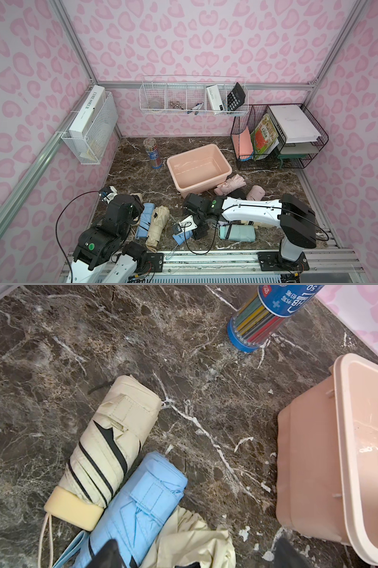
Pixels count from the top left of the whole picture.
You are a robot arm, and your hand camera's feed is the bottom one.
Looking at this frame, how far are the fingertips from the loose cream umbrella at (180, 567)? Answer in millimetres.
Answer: 170
